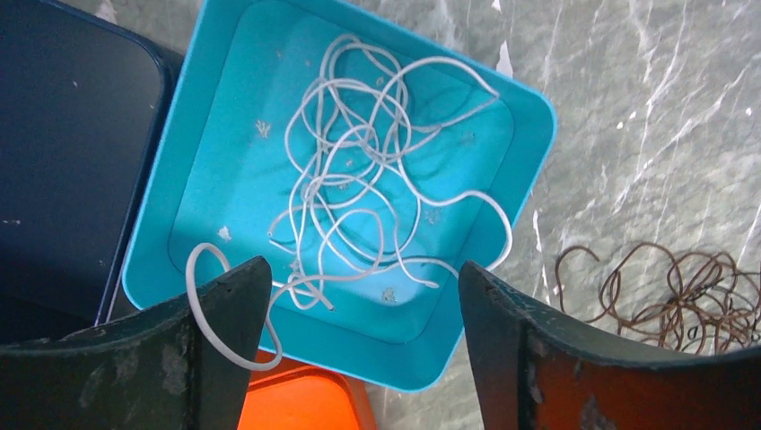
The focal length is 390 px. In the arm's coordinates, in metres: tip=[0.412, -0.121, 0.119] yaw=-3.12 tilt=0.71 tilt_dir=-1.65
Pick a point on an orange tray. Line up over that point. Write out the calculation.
Orange tray: at (305, 398)
Spot straight below the gripper: (356, 213)
Offset right in the picture ≈ -0.030 m
Offset up in the picture ≈ -0.097 m
Picture right, in the arm's axes = (cos(yaw), sin(yaw)) = (cos(-3.12), sin(-3.12)) = (-1.000, -0.022)
Picture up, in the arm's axes = (-sin(yaw), cos(yaw)) = (0.022, -1.000)
Move = offset right × picture right + offset up × picture up = -0.030 × (-1.000, -0.022) + (-0.097) × (0.022, -1.000) = (0.028, 0.098) m
Target = tip + move = (0.412, -0.121) + (0.028, 0.098) = (0.440, -0.023) m
Length of the move = √(0.028² + 0.098²) = 0.102 m
Lined up already (within 0.02 m)? 0.102 ≥ 0.02, so no
